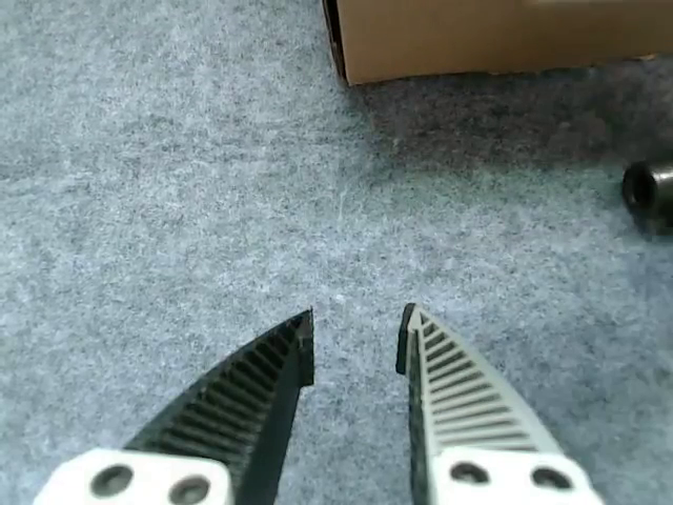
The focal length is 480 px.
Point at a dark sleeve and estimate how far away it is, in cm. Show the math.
Position in the image: (651, 194)
Edge pixels: (647, 161), (647, 233)
Size in the image = 233 - 161 = 72 px
Actual size ~ 2.1 cm
Depth = focal length * actual size / size in the image = 480 * 2.1 / 72 = 14.0 cm
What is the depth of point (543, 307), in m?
0.144
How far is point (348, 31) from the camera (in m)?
0.122
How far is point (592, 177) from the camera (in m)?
0.148
